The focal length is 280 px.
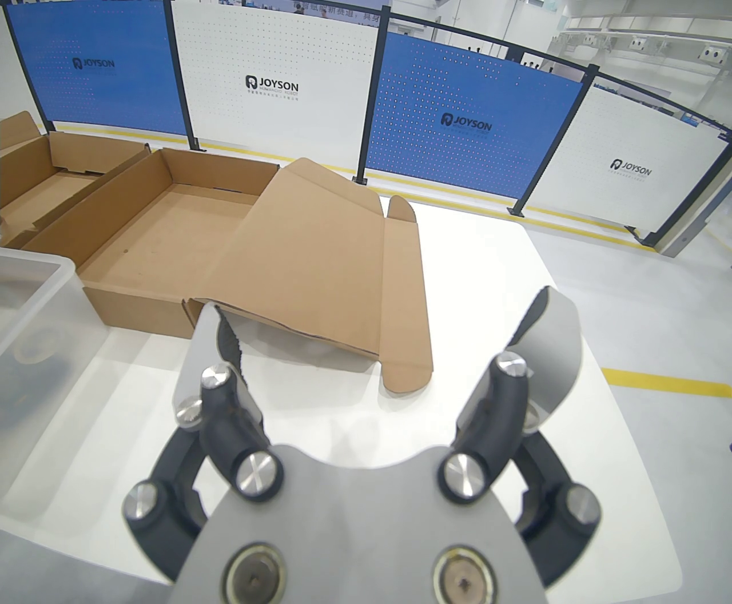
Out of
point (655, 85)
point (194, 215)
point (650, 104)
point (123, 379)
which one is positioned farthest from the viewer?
point (655, 85)

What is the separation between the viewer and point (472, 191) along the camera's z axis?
2460 mm

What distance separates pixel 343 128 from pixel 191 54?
4.022ft

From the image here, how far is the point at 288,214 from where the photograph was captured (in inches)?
15.43

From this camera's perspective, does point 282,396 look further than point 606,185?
No

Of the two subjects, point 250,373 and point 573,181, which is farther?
point 573,181

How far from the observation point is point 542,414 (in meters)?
0.08

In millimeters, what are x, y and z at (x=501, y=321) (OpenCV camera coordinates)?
(192, 46, 387)

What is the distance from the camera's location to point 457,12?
6.749 ft

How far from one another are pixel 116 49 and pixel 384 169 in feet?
7.41

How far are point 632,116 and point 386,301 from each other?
8.851ft

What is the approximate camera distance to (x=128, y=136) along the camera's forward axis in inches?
90.01

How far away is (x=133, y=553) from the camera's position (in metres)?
0.17

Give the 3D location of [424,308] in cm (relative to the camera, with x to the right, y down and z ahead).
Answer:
(7.9, 2.7, 37.8)

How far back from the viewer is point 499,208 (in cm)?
243.2

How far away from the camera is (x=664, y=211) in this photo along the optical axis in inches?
88.66

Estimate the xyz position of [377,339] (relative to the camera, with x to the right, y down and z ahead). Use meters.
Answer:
(0.013, 0.060, 0.327)

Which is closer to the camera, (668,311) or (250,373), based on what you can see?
(250,373)

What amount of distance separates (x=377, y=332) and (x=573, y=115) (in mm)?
2515

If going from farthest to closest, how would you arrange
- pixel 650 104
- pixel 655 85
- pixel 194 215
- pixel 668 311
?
pixel 655 85, pixel 650 104, pixel 668 311, pixel 194 215

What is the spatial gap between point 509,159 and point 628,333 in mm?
1513

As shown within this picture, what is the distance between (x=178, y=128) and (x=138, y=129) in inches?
16.00

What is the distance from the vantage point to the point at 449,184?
94.59 inches
